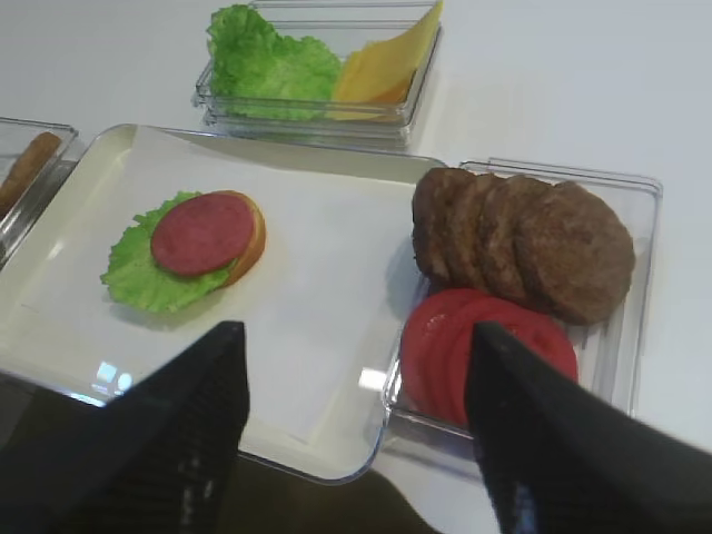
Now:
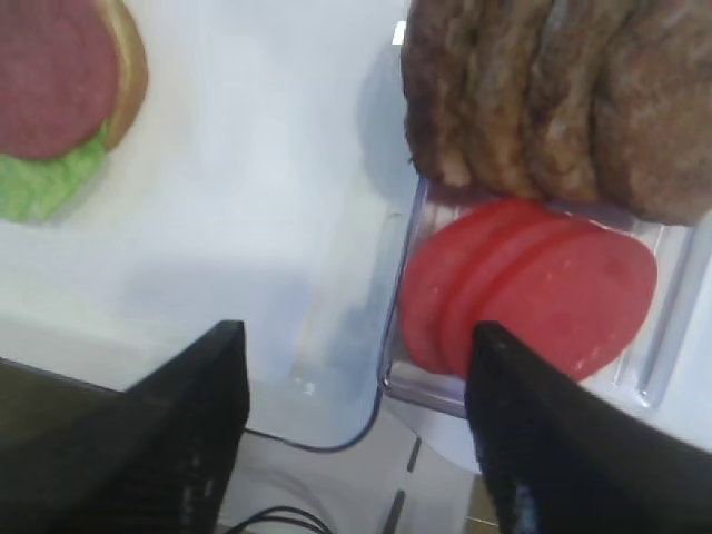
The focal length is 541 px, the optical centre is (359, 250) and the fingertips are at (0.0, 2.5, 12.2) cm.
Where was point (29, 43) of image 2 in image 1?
[207, 219]
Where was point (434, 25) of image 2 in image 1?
[428, 188]
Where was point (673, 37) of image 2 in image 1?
[550, 208]
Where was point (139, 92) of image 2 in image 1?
[258, 253]
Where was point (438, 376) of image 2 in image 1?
[426, 409]
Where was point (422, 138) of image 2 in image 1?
[421, 243]
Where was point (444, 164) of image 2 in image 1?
[433, 259]
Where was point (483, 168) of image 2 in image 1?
[455, 265]
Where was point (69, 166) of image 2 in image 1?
[202, 283]
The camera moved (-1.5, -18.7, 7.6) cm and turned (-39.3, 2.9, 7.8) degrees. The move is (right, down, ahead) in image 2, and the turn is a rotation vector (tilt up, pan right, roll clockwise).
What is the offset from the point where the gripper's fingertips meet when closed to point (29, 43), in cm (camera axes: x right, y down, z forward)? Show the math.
Same point in image 1: (207, 219)
Lens distortion: small
Without the rotation = (207, 219) rotated by (39.3, -2.9, -7.8) degrees = (83, -214)
Disparity in y = -214 - 43 = -257 px
Pixels from centre = -214 - 250 = -464 px
Depth = (focal length * move down - pixels from centre * move ahead) / disparity = (541 * (-18.7) - (-464) * 7.6) / (-257) = (-10116.7 - (-3526.4)) / (-257) = -6590.3 / (-257) = 25.6 cm
Right of the camera ~ -15.4 cm
Down from the camera ~ -9.7 cm
Offset = (right, down, depth) - fingertips = (-15.4, -9.7, 25.6) - (0.0, 2.5, 12.2) = (-15.4, -12.2, 13.4) cm
Is that point where the fingertips would close? no
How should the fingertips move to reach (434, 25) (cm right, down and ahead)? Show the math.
Same point in image 1: (428, 188)
Lens distortion: small
Without the rotation = (428, 188) rotated by (39.3, -2.9, -7.8) degrees = (376, -317)
Disparity in y = -317 - 25 = -342 px
Pixels from centre = -317 - 250 = -567 px
Depth = (focal length * move down - pixels from centre * move ahead) / disparity = (541 * (-18.7) - (-567) * 7.6) / (-342) = (-10116.7 - (-4309.2)) / (-342) = -5807.5 / (-342) = 17.0 cm
Right of the camera = (x - centre x) * depth / focal length = (434 - 359) * 17.0 / 541 = 2.4 cm
Down from the camera = (y - centre y) * depth / focal length = (25 - 250) * 17.0 / 541 = -7.1 cm
Offset = (right, down, depth) - fingertips = (2.4, -7.1, 17.0) - (0.0, 2.5, 12.2) = (2.4, -9.6, 4.8) cm
Is that point where the fingertips would close? no
